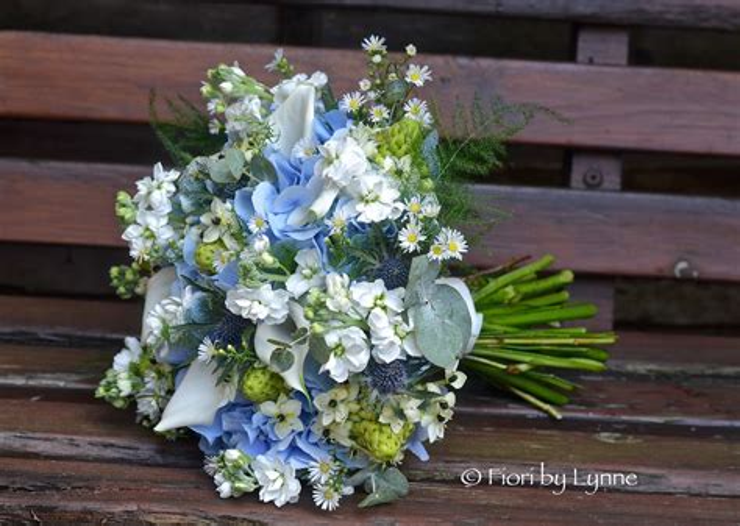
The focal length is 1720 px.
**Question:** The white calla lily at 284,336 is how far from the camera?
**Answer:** 1145 mm

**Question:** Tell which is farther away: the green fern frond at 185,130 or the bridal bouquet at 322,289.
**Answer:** the green fern frond

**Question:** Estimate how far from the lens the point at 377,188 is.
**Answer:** 1148 mm

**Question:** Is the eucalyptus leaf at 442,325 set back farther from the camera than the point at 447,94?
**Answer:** nope

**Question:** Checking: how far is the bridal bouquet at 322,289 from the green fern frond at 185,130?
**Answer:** 296 mm

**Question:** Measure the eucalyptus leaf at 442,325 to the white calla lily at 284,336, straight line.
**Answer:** 106 mm

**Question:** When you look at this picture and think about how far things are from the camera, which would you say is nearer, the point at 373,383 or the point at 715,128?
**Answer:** the point at 373,383

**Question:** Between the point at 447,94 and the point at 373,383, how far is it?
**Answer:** 454 mm

